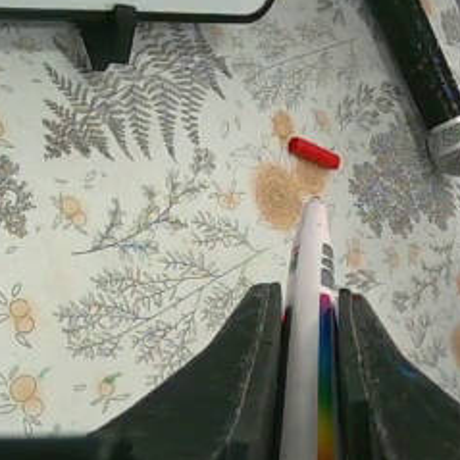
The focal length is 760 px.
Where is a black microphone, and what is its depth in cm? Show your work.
Position in the image: (414, 45)
Edges: (389, 57), (436, 38)
Apparent span = √((436 − 389)² + (57 − 38)²) = 51 px
Actual span ≈ 4.2 cm
Distance = focal length × actual span ÷ apparent span = 760 × 4.2 ÷ 51 = 62.6 cm
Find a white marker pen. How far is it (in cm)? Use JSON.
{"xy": [306, 324], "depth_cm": 13.3}
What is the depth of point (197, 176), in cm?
45.6
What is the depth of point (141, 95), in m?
0.441
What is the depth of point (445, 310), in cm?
60.9
